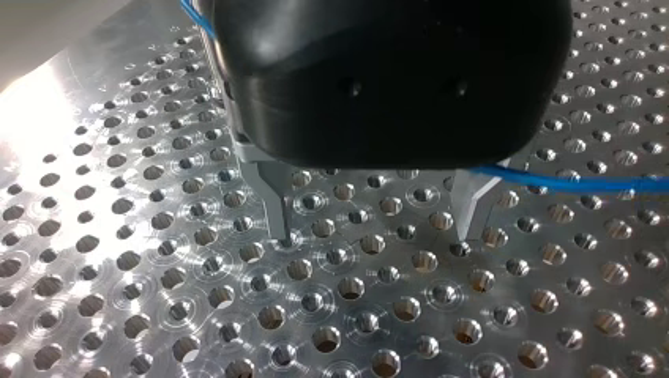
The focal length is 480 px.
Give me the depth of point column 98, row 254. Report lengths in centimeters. The camera is 18.1 centimeters from point column 98, row 254.
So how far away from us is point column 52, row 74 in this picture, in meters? Around 0.258 meters.
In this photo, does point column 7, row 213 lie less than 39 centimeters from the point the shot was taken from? Yes
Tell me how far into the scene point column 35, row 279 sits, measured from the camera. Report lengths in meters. The depth is 0.175 meters.
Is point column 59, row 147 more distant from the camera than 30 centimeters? No
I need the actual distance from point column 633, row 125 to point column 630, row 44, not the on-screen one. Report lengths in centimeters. I'd say 6.5 centimeters.
